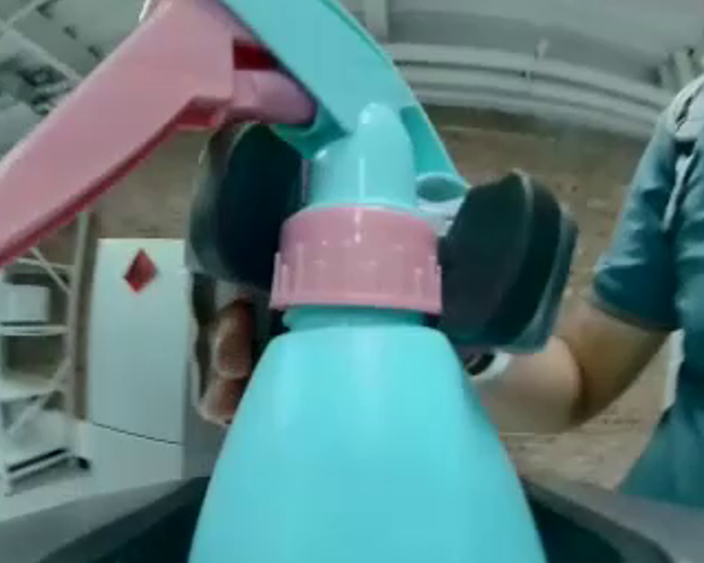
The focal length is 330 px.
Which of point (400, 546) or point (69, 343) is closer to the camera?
point (400, 546)

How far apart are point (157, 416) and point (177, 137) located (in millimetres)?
1775

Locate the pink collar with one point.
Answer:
[360, 259]

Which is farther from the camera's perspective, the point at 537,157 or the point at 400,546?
the point at 537,157

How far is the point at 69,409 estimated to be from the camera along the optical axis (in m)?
1.881

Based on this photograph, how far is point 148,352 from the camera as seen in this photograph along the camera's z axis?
1230mm

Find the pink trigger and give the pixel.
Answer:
(60, 184)

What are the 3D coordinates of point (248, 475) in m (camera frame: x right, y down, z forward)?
(-0.021, 0.039, 0.059)

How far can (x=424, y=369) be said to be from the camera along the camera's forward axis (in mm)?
64

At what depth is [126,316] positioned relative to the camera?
1.255 meters

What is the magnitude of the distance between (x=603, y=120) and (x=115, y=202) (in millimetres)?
3155

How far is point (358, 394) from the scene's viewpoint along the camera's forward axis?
6.1 cm

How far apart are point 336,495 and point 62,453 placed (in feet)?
9.375

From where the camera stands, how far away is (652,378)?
154.9 centimetres

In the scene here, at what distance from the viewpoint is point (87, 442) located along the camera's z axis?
6.053 ft

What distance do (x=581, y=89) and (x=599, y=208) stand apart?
0.675 m

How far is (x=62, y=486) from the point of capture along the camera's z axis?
4.889 ft

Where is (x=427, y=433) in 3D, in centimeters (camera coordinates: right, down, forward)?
(1.4, 2.9, 5.8)

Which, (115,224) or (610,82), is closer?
(610,82)
